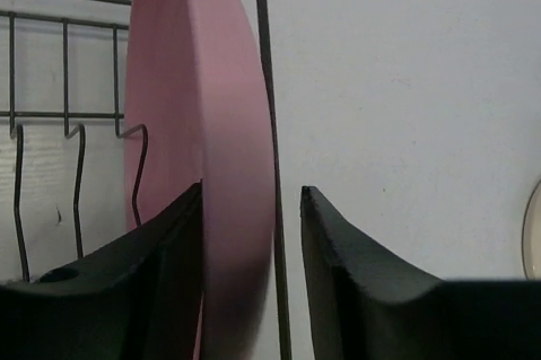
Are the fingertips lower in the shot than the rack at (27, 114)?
Yes.
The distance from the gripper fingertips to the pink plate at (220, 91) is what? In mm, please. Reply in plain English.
The pink plate at (220, 91) sits 41 mm from the gripper's fingertips.
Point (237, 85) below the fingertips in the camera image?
No.
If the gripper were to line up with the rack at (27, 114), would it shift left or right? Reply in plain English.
In this image, the rack at (27, 114) sits on the gripper's left.
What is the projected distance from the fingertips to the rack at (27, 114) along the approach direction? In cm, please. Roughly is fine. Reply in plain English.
The approach-axis offset between the TCP and the rack at (27, 114) is 11 cm.
